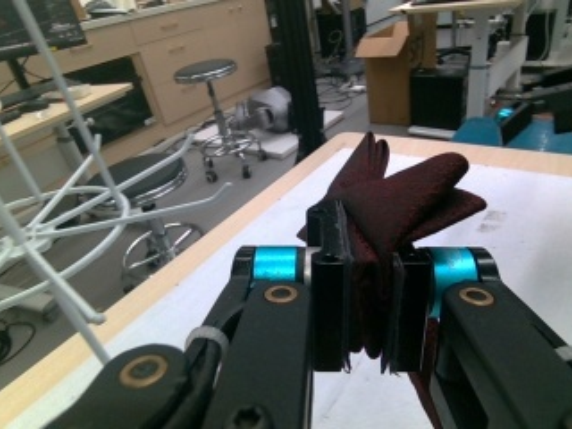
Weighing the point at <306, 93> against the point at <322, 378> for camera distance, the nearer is the point at <322, 378>.
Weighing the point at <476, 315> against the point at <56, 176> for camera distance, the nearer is the point at <476, 315>.
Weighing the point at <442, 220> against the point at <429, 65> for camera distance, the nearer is the point at <442, 220>.
